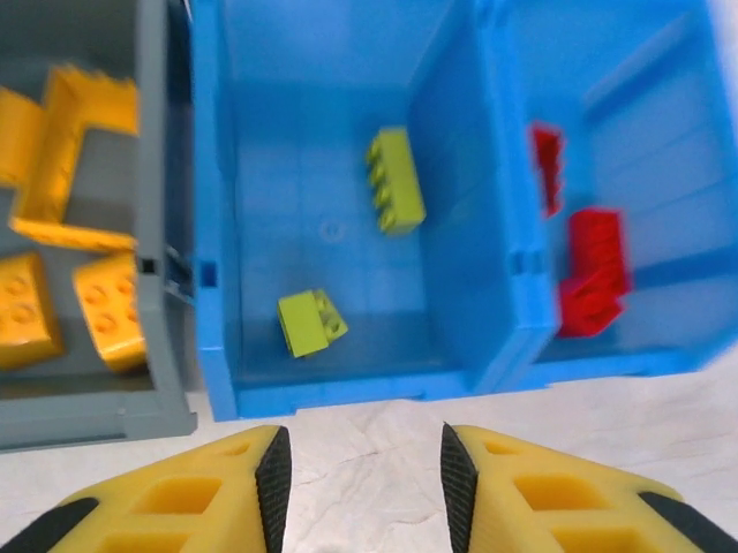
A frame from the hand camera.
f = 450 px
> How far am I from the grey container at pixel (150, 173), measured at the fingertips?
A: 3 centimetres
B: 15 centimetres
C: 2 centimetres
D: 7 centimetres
B
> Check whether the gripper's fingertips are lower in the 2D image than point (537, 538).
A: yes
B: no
B
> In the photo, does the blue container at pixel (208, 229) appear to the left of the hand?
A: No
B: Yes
B
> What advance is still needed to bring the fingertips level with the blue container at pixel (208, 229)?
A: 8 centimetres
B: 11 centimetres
B
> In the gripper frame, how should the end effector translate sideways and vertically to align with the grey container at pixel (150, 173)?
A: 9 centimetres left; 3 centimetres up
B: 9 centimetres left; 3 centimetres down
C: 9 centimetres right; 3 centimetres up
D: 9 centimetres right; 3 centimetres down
A
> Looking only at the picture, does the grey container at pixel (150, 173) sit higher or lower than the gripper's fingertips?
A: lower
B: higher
B
